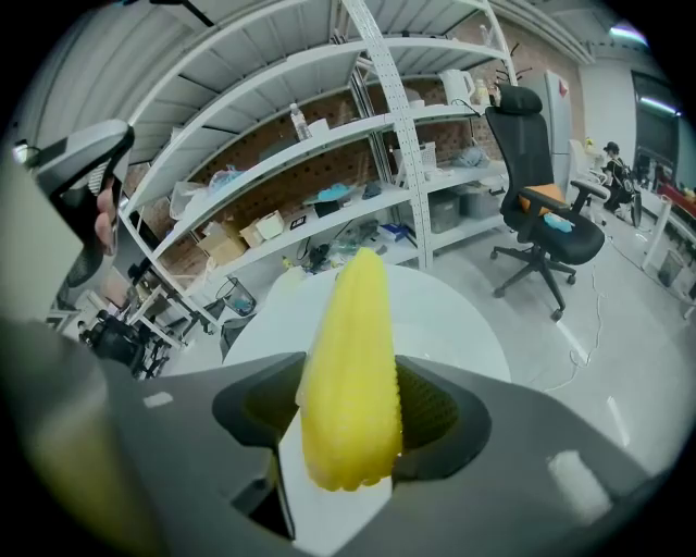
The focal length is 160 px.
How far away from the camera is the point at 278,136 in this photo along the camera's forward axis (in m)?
1.021

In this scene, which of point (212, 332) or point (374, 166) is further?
point (212, 332)

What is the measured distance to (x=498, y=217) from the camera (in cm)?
101.5

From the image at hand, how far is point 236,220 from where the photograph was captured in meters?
1.004

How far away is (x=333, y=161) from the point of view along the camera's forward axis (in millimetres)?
1213

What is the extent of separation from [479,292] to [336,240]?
1.150 m

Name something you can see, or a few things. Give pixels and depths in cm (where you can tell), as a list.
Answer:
- corn cob (346, 327)
- round white bench (468, 327): 19.3 cm
- black office chair (525, 143)

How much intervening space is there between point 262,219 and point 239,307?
736 millimetres

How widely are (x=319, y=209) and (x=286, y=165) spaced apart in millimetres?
590

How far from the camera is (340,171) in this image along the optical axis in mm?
1271

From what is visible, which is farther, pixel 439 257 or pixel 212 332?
pixel 212 332

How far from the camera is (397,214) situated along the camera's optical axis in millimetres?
1469

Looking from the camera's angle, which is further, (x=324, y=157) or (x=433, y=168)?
(x=324, y=157)

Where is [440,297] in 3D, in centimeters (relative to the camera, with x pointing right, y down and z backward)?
(14.7, 3.6, -24.3)

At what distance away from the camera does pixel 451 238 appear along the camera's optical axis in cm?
105.4

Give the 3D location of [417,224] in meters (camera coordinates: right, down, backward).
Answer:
(0.424, -0.321, -0.968)

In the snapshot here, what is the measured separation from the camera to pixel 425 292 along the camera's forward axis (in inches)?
10.36

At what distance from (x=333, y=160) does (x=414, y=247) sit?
97.8cm
